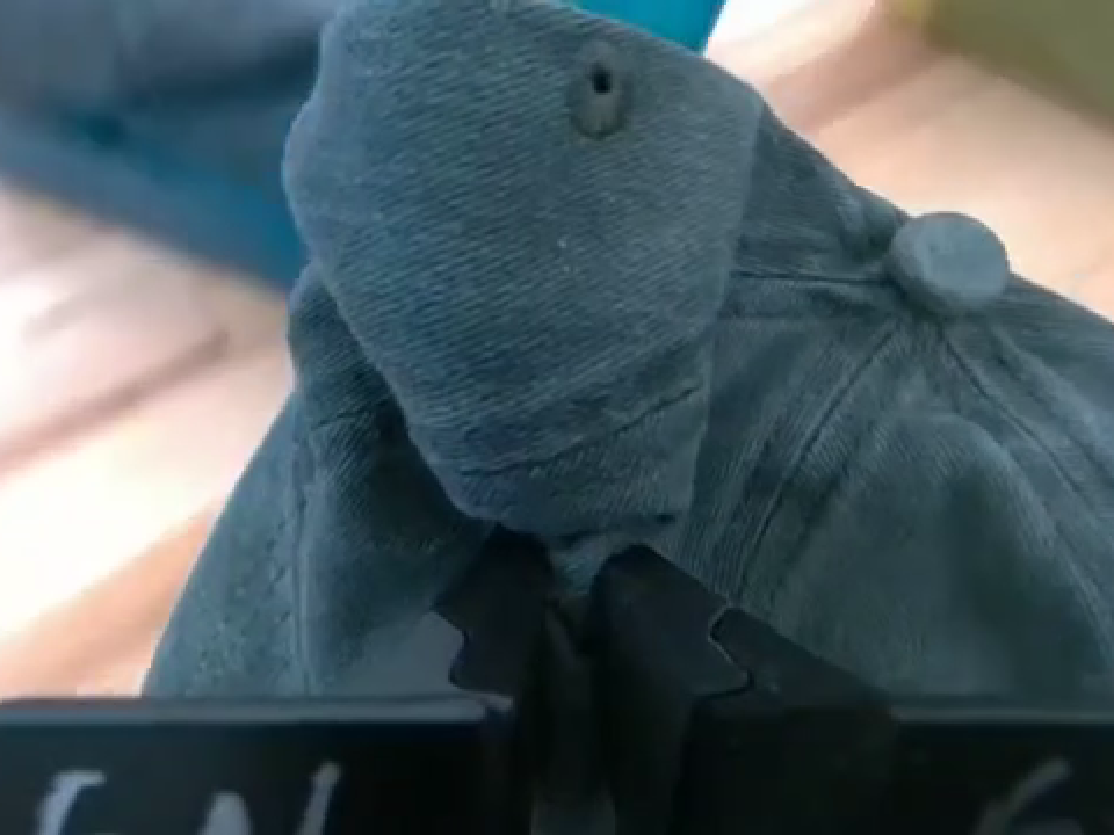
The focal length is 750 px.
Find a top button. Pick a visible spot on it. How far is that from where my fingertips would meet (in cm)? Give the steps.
Where the fingertips would meet: at (561, 557), depth ≈ 11.0 cm
Top button: at (945, 256), depth ≈ 10.9 cm
Ahead = object depth - fingertip depth = 10.9 - 11.0 = -0.1 cm
Right of the fingertips ≈ 5.6 cm
Down from the fingertips ≈ -4.4 cm
Total distance = √(ahead² + right² + down²) = √((-0.1)² + 5.6² + (-4.4)²) = 7.1 cm
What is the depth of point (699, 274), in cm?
9.2
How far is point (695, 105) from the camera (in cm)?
9.0
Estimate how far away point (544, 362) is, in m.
0.087
